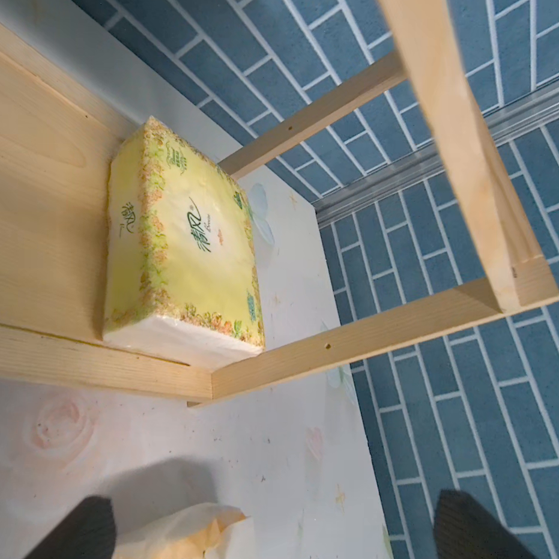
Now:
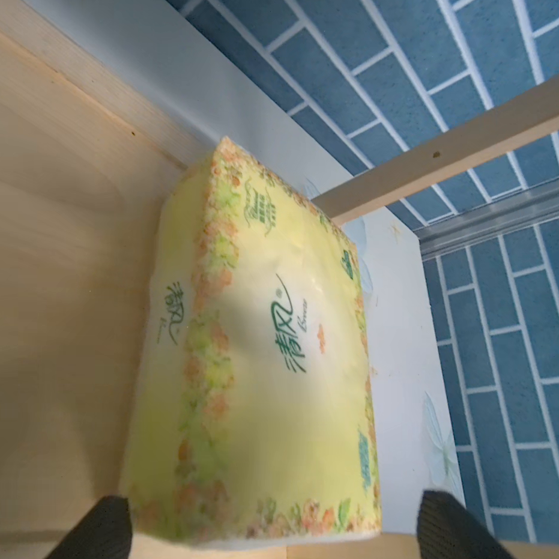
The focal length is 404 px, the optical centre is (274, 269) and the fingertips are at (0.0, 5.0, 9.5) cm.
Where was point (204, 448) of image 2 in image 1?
[154, 274]
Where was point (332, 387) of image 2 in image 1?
[229, 264]
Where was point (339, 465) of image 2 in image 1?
[234, 303]
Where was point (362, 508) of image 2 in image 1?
[250, 330]
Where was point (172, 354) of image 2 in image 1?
[129, 238]
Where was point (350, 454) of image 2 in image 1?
[242, 300]
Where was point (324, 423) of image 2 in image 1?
[223, 280]
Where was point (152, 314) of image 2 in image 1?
[113, 226]
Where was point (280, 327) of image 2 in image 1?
[193, 226]
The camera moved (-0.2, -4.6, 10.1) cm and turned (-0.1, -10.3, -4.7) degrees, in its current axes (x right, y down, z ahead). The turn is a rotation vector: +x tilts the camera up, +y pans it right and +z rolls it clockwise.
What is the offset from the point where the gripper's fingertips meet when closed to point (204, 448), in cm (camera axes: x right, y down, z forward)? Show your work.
In image 1: (154, 274)
Lens distortion: small
Corrected for the turn = (154, 274) rotated by (0.1, 10.3, 4.7) degrees = (230, 267)
Disparity in y = 267 − 448 = -181 px
Pixels from centre = 267 − 269 = -2 px
Depth = (focal length × move down − pixels from centre × move ahead) / disparity = (404 × (-4.6) − (-2) × 10.1) / (-181) = (-1858.4 − (-20.2)) / (-181) = -1838.2 / (-181) = 10.2 cm
Right of the camera ≈ -1.7 cm
Down from the camera ≈ 4.2 cm
From the fingertips = (right, down, depth) − fingertips = (-1.7, 4.2, 10.2) − (0.0, 5.0, 9.5) = (-1.7, -0.8, 0.7) cm
Would the fingertips close on that exact spot? maybe
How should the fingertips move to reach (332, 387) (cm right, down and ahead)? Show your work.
In image 1: (229, 264)
Lens distortion: small
Corrected for the turn = (229, 264) rotated by (0.1, 10.3, 4.7) degrees = (302, 263)
Disparity in y = 263 − 387 = -124 px
Pixels from centre = 263 − 269 = -6 px
Depth = (focal length × move down − pixels from centre × move ahead) / disparity = (404 × (-4.6) − (-6) × 10.1) / (-124) = (-1858.4 − (-60.6)) / (-124) = -1797.8 / (-124) = 14.5 cm
Right of the camera ≈ 2.1 cm
Down from the camera ≈ 4.0 cm
From the fingertips = (right, down, depth) − fingertips = (2.1, 4.0, 14.5) − (0.0, 5.0, 9.5) = (2.1, -1.0, 5.0) cm
Would the fingertips close on that exact spot? no
